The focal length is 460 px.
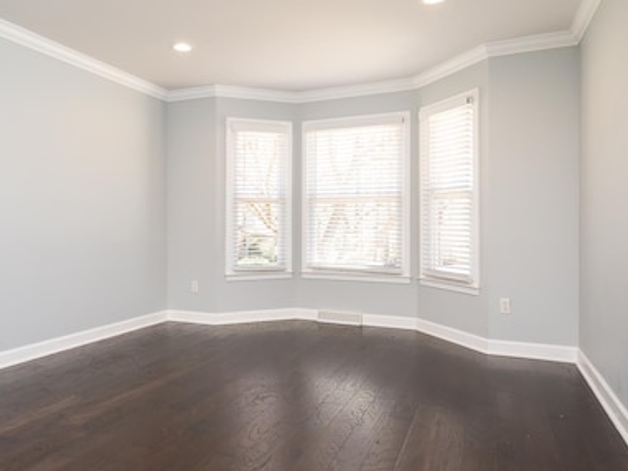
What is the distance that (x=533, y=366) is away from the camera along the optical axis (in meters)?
3.66

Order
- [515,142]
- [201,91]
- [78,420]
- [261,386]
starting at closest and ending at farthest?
1. [78,420]
2. [261,386]
3. [515,142]
4. [201,91]

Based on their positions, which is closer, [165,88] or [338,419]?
[338,419]

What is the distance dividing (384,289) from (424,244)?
0.65m

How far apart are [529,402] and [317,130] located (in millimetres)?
3457

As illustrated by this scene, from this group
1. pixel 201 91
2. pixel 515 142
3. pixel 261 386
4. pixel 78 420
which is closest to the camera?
pixel 78 420

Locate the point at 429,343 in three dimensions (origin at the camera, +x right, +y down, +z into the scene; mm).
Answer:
(1030, 985, 4269)

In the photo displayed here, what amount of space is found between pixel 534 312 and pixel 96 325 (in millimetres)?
3839

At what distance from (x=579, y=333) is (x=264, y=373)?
245cm

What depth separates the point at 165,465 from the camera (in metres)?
2.02

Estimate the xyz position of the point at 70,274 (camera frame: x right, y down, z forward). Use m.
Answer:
(-2.16, 0.34, 3.87)

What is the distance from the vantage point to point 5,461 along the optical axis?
78.6 inches

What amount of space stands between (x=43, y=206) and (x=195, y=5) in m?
2.02

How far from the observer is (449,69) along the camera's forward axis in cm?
439

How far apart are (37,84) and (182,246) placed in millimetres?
2147

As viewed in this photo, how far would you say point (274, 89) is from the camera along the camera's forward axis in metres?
5.12

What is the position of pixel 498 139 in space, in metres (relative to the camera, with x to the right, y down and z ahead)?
(1.51, -0.80, 3.97)

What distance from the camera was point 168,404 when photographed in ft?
8.94

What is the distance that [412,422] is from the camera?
257cm

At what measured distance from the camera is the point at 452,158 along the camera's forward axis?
441 cm

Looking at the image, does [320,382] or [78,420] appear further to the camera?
[320,382]

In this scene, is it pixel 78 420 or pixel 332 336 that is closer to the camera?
pixel 78 420

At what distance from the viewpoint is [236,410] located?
265 centimetres
